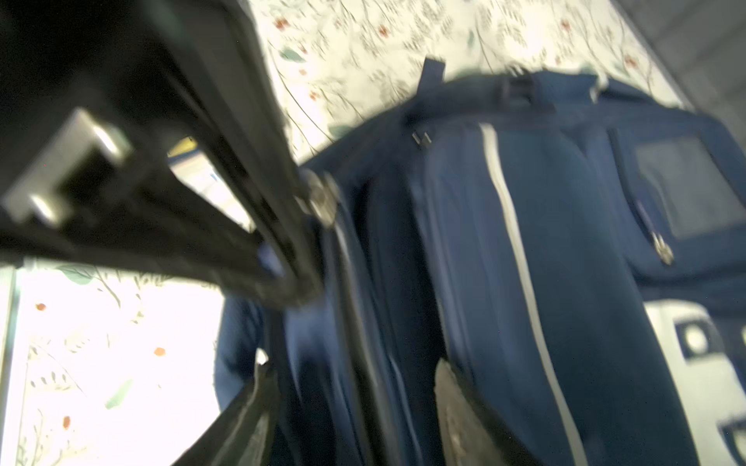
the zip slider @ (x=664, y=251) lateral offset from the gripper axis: Right 23.6 cm.
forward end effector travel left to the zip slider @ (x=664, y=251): 10.7 cm.
